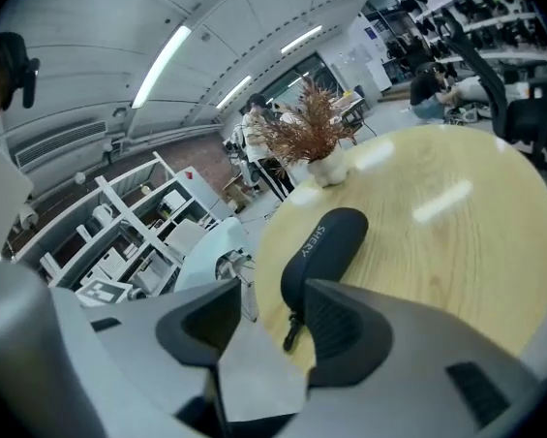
point (279, 139) compared to point (230, 116), nearer:
point (279, 139)
depth at the case at (325, 249):
17 cm
depth reading for point (281, 259):
30 cm
point (241, 264)-point (230, 190) closer to camera:
point (241, 264)
point (197, 308) depth:
7 cm
